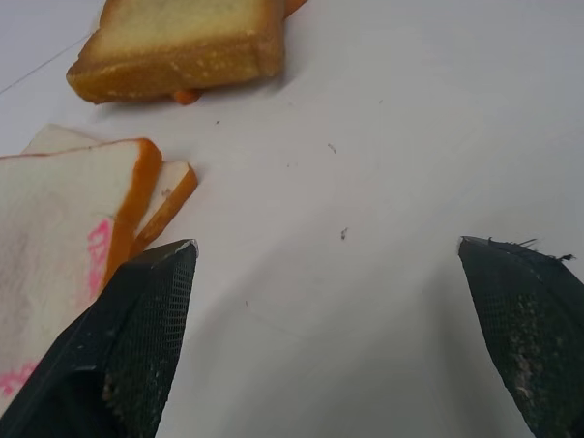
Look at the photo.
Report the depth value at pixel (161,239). 16.4 centimeters
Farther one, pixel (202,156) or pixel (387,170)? pixel (202,156)
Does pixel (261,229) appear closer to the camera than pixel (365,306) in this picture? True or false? false
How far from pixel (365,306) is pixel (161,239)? 9.0 centimeters
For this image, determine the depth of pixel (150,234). 16.1 centimeters
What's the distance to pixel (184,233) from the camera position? 16.3 centimeters
